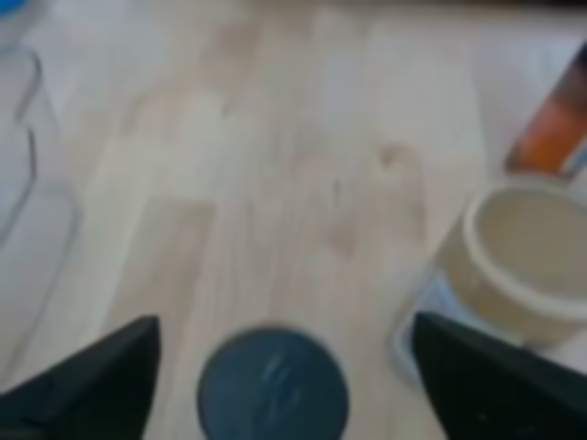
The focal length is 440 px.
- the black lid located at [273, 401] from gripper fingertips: 3 centimetres
